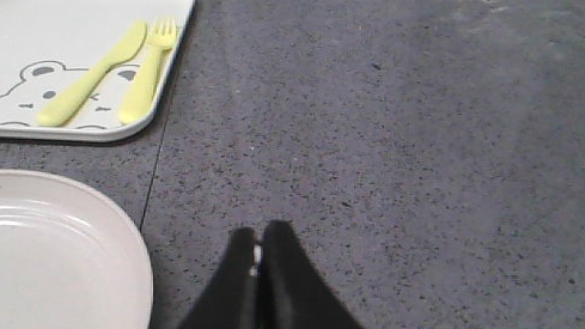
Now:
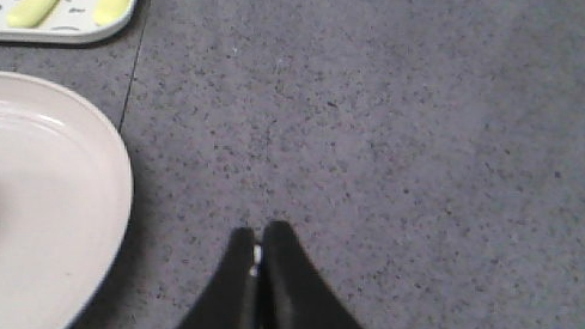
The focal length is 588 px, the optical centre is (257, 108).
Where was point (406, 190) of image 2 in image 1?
[421, 296]
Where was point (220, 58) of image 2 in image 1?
[238, 156]
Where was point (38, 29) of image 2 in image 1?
[66, 127]
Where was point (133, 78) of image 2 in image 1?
[154, 176]
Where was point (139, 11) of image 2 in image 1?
[161, 109]
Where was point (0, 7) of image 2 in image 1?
[31, 106]
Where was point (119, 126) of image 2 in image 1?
[139, 225]
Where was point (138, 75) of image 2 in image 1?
[159, 173]
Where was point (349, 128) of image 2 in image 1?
[364, 229]
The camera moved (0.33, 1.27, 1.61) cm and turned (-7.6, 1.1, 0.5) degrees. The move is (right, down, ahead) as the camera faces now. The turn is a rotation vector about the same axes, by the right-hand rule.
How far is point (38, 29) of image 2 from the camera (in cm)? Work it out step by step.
In image 1: (66, 127)
Lens distortion: small
Without the rotation = (66, 127) rotated by (7.6, -1.1, -0.5) degrees = (52, 50)
Disparity in y = 50 - 29 = 21 px
Pixels from centre = 50 - 108 = -58 px
Depth = (focal length · move down - pixels from centre · move ahead) / disparity = (588 · 1.27 - (-58) · 1.61) / 21 = (746.76 - (-93.38)) / 21 = 840.14 / 21 = 40.0 cm
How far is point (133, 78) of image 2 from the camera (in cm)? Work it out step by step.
In image 1: (154, 176)
Lens distortion: small
Without the rotation = (154, 176) rotated by (7.6, -1.1, -0.5) degrees = (143, 99)
Disparity in y = 99 - 78 = 21 px
Pixels from centre = 99 - 108 = -9 px
Depth = (focal length · move down - pixels from centre · move ahead) / disparity = (588 · 1.27 - (-9) · 1.61) / 21 = (746.76 - (-14.49)) / 21 = 761.25 / 21 = 36.2 cm
